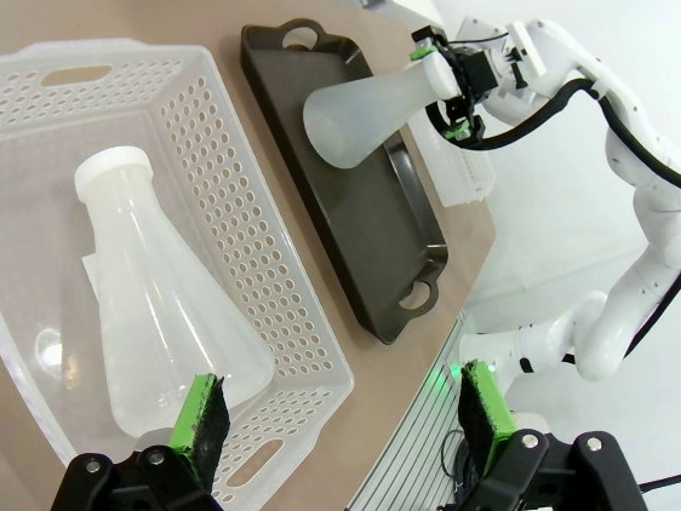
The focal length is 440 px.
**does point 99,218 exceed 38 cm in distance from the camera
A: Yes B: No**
B

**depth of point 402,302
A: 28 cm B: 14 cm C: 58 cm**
C

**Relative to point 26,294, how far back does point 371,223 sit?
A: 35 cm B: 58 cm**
A

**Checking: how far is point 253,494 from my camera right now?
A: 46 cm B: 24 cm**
B

